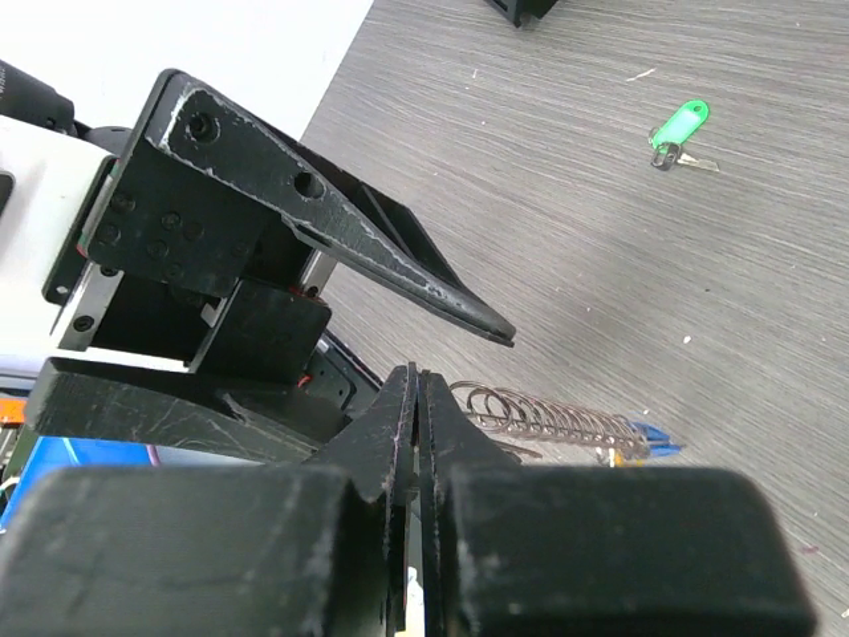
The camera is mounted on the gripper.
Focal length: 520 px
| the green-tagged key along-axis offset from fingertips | 0.31m |
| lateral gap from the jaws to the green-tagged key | right 0.22m |
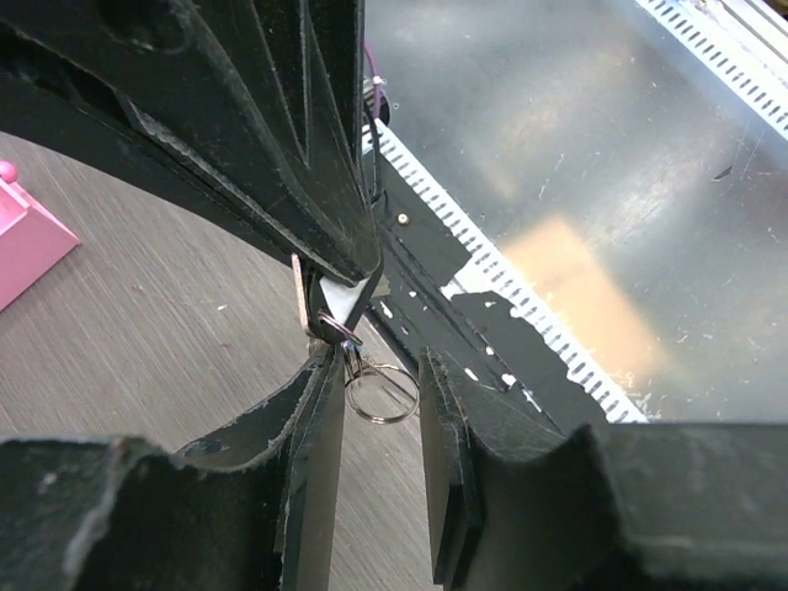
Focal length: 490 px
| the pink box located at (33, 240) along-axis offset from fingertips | 0.21m |
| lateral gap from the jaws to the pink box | left 0.29m |
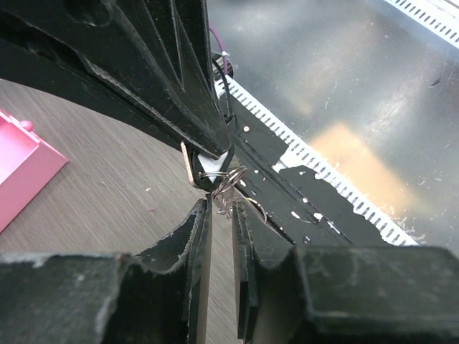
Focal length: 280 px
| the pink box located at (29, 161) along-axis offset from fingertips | 0.18m |
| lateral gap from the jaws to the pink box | left 0.28m |
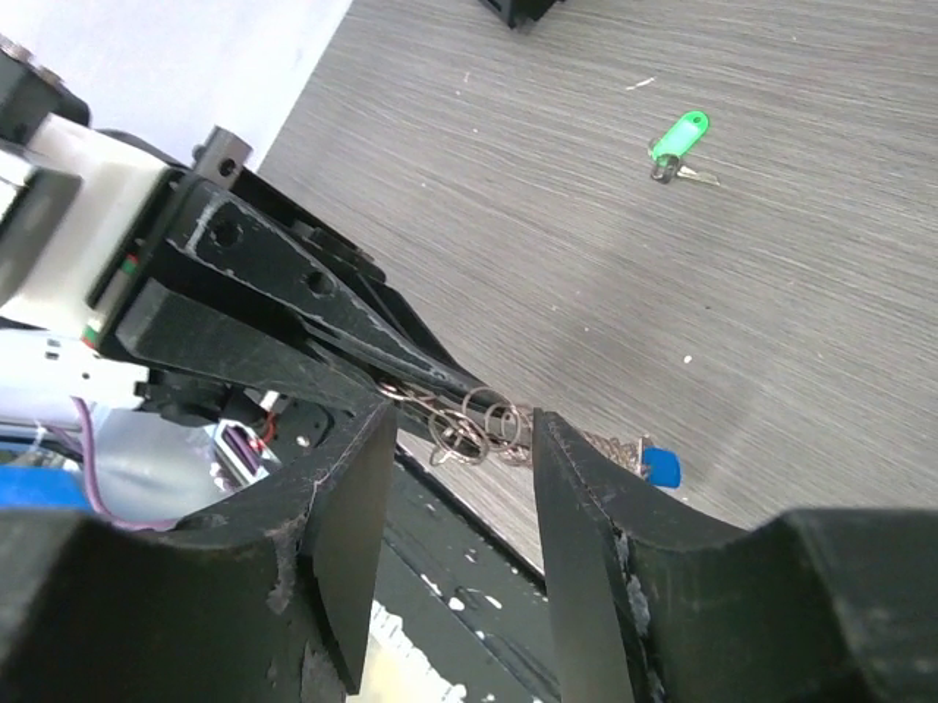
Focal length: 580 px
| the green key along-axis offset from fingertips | 0.33m |
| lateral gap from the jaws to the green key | right 0.16m |
